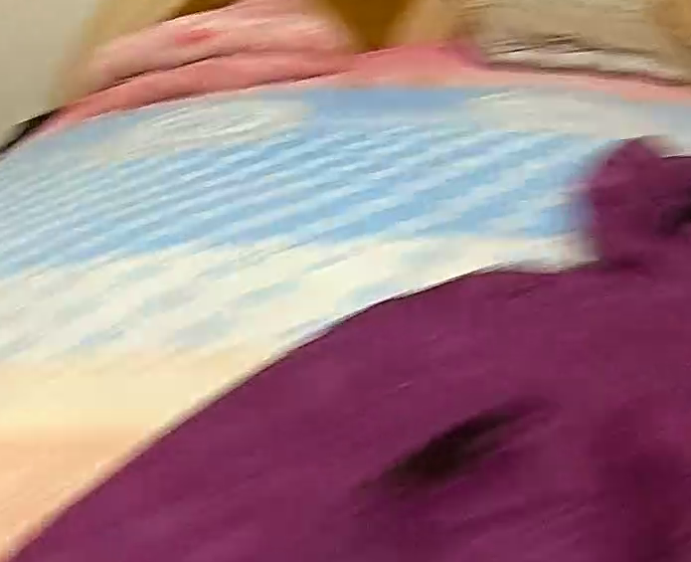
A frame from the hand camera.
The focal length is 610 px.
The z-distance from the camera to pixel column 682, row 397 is 24 cm.
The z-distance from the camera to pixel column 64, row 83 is 174 cm.
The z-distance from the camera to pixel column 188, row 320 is 38 cm.
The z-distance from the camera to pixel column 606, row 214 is 41 cm.
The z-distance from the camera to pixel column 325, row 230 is 49 cm.
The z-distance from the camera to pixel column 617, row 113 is 93 cm.
